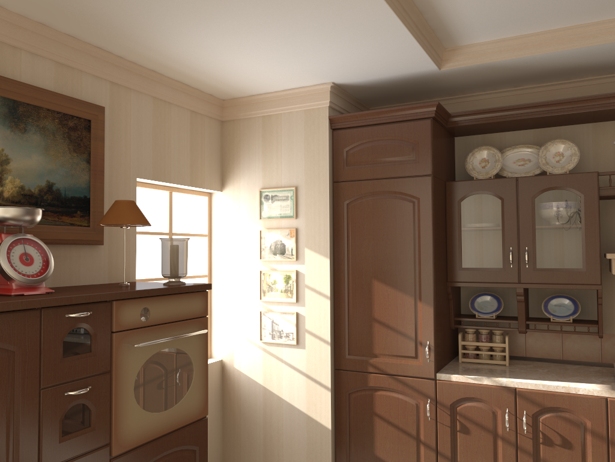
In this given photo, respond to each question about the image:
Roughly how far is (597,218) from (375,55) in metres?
1.45

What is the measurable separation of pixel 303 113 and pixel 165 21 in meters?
1.15

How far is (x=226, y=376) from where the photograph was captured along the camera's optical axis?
3475 mm

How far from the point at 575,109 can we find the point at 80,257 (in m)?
2.67

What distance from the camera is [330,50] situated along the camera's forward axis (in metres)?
2.65

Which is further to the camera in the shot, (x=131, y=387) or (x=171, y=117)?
(x=171, y=117)

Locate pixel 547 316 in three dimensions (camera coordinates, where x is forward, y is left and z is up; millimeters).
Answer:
(3193, -1438, -513)

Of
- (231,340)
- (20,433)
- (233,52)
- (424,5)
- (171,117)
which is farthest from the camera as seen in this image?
(231,340)

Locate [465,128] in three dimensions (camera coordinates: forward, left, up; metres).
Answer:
(3.23, -0.96, 0.62)

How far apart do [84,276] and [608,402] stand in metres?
2.56

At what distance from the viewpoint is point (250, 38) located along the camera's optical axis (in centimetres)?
249

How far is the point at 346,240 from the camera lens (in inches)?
124

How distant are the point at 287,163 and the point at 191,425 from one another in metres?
1.62

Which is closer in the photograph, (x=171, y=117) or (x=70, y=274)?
(x=70, y=274)

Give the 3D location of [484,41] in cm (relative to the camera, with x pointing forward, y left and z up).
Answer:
(281, -94, 100)

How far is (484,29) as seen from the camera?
266 centimetres

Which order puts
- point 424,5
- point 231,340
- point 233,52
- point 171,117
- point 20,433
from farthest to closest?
1. point 231,340
2. point 171,117
3. point 233,52
4. point 424,5
5. point 20,433

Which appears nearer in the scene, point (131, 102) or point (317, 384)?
point (131, 102)

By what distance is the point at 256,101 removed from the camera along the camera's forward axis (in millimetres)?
3407

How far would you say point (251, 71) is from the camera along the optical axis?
9.71 feet

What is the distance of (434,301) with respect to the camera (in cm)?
291

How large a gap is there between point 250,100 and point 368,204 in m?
1.04

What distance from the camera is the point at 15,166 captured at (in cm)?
223
